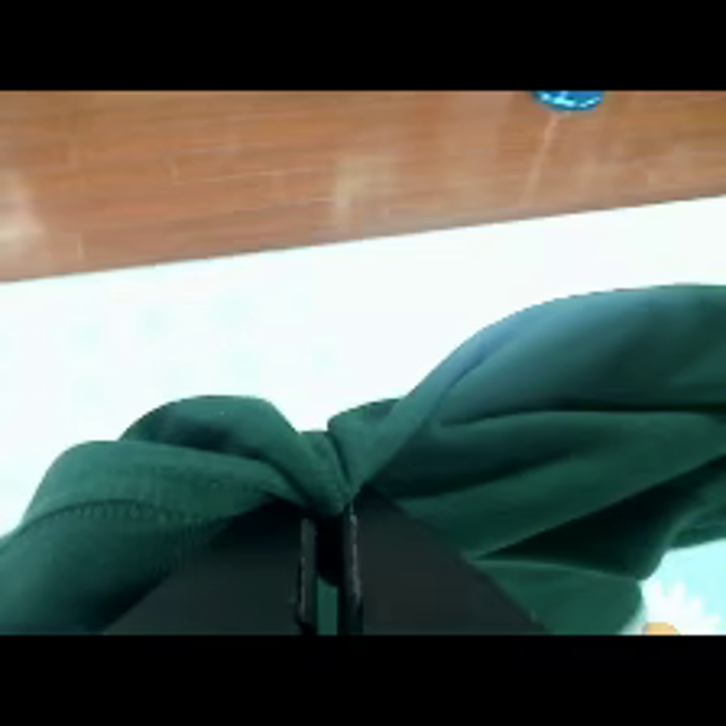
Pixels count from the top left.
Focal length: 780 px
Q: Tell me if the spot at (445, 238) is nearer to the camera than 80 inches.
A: Yes.
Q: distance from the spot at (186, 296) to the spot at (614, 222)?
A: 20.6 inches.
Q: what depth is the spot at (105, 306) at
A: 32.1 inches.
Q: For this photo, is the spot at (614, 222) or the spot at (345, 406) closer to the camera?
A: The spot at (345, 406).
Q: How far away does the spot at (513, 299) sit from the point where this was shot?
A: 34.0 inches.
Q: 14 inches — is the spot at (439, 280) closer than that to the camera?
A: No.
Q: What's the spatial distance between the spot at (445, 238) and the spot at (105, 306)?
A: 15.4 inches.
